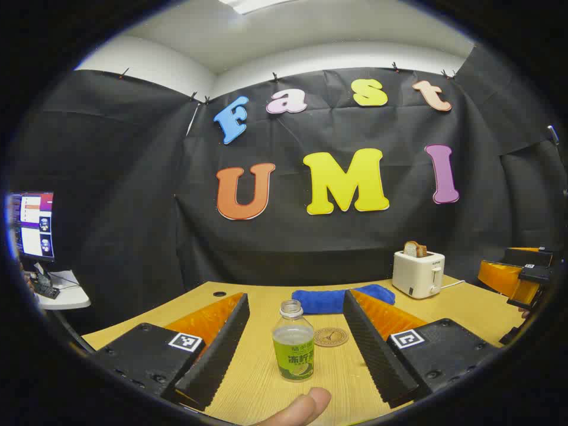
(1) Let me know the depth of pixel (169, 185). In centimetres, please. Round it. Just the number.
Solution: 88
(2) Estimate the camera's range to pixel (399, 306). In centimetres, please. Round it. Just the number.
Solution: 41
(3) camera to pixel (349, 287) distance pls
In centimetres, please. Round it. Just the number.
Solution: 65
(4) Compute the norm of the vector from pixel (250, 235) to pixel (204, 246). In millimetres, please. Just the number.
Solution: 265
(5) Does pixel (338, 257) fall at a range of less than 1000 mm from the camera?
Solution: Yes
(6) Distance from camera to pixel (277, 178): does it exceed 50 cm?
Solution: Yes
